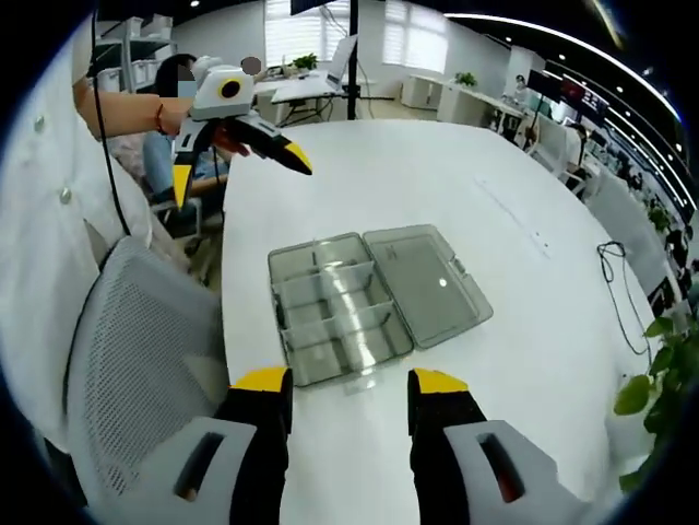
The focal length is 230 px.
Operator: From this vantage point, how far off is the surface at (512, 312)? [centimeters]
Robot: roughly 27 centimeters
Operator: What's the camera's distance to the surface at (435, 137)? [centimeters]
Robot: roughly 67 centimeters
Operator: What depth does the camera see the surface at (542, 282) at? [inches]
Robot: roughly 12 inches
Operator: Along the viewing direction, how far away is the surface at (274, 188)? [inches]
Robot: roughly 17 inches
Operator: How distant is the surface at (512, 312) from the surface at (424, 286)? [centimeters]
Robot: roughly 15 centimeters
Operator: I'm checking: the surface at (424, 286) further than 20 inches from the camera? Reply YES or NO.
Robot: NO
